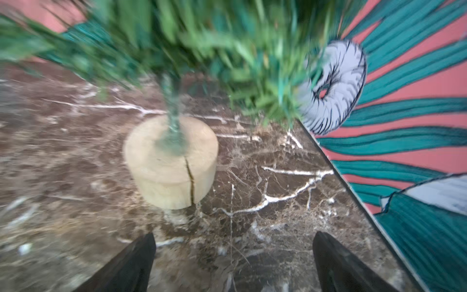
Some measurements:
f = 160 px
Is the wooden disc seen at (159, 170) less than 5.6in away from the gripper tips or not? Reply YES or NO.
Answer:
YES
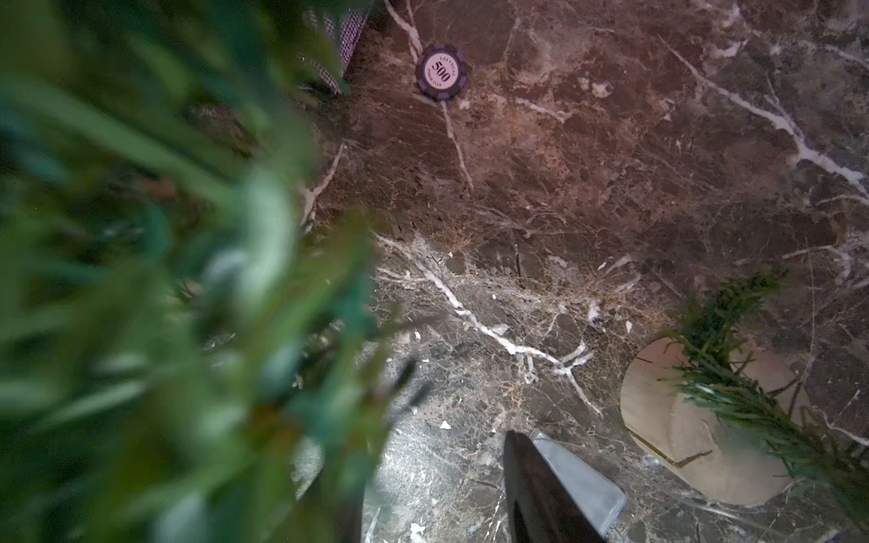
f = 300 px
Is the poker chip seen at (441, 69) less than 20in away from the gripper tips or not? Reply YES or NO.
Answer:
YES
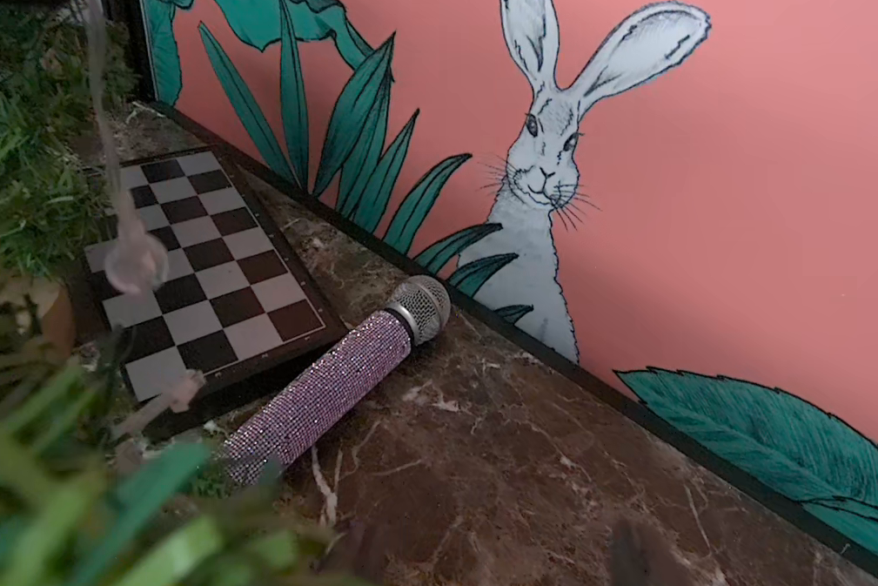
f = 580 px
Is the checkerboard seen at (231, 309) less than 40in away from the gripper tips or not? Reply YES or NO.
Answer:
YES
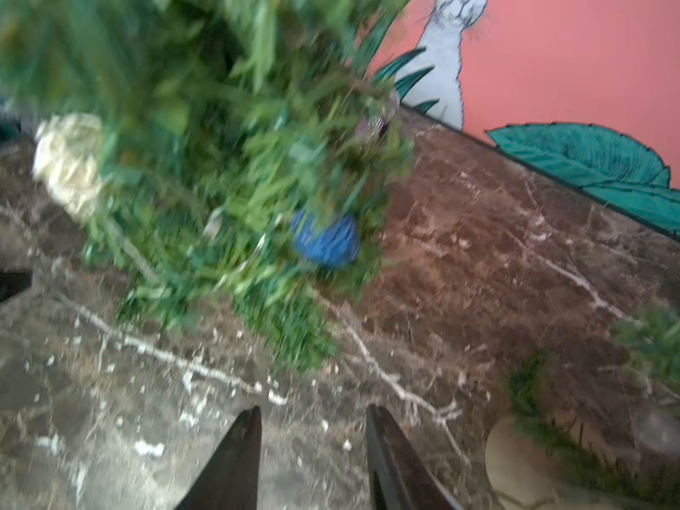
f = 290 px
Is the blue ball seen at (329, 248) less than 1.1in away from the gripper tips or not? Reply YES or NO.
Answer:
NO
